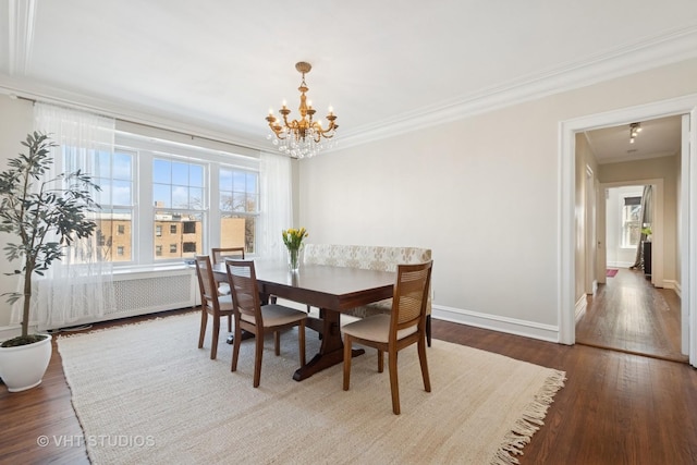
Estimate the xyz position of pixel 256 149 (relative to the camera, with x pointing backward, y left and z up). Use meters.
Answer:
(-5.30, 1.53, 1.37)

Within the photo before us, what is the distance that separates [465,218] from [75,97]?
15.1ft

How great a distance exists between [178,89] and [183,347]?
8.76 ft

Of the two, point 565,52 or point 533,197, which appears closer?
point 565,52

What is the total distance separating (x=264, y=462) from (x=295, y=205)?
15.6 ft

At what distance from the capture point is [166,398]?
212 cm

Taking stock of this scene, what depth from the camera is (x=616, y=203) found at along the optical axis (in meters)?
9.70

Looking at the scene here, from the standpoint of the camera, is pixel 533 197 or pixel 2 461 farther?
pixel 533 197

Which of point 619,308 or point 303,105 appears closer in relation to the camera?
point 303,105

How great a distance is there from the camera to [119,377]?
2410mm

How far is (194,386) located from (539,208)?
3.48 meters

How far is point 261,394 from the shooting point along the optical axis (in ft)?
7.04

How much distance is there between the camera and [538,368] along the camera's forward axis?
2.55 metres

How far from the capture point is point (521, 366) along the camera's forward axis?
2588mm

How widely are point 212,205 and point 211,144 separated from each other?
0.91 m

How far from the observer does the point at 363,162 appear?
494 cm

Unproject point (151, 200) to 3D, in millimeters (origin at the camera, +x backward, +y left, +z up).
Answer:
(-4293, 2643, 425)

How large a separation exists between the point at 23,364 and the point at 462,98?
4527 mm

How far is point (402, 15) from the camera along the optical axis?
226 centimetres

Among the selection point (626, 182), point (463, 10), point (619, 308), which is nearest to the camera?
point (463, 10)

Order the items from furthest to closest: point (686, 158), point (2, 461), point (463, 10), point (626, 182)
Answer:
point (626, 182)
point (686, 158)
point (463, 10)
point (2, 461)

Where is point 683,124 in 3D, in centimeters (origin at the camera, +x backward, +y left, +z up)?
(-268, -281, 90)

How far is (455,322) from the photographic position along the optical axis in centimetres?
384
